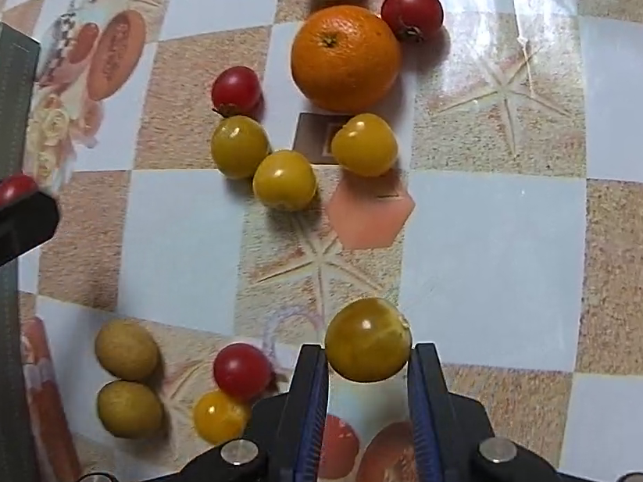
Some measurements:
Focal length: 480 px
I'm about to grab the small yellow fruit at pixel column 283, row 183. How wide is it? Roughly is fine.
Looks like 0.02 m.

distance camera the small yellow fruit at pixel column 283, row 183
Roughly is fine.
0.16 m or so.

depth of the red cherry tomato at pixel column 244, row 370
Roughly is fine.
0.16 m or so.

